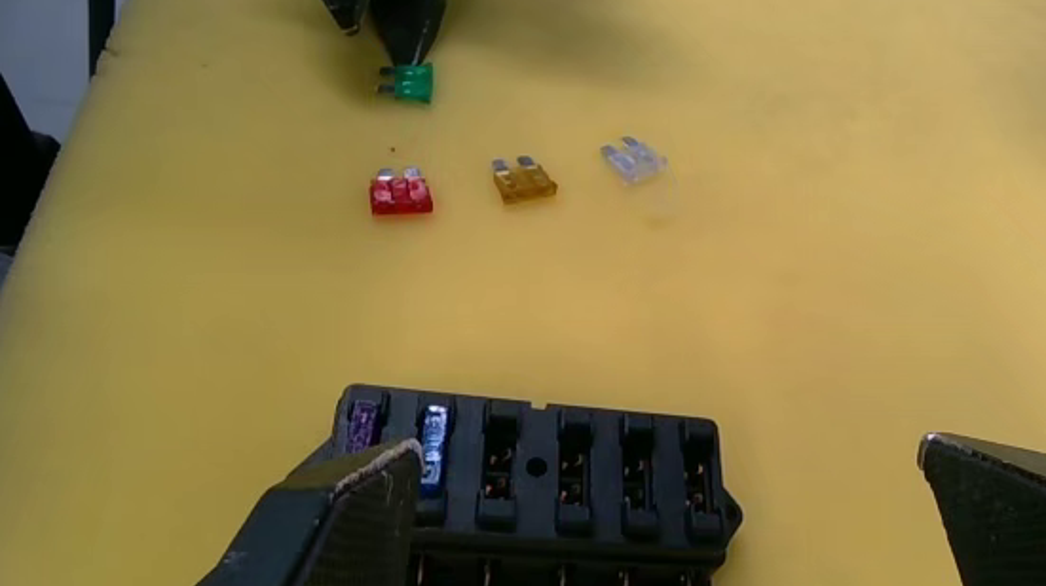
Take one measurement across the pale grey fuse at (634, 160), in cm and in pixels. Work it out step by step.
Actual size ~ 1.7 cm
Edges: (618, 144), (652, 178)
Size in the image = sqrt((652 - 618)**2 + (178 - 144)**2) = 48 px
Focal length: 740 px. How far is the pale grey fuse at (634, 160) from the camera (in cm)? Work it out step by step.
Distance from the camera = focal length * actual size / size in the image = 740 * 1.7 / 48 = 26.2 cm
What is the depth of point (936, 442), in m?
0.101
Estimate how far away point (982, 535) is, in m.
0.089
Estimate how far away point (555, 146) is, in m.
0.256
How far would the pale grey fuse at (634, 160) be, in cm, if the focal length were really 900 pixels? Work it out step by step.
Distance from the camera = focal length * actual size / size in the image = 900 * 1.7 / 48 = 31.9 cm
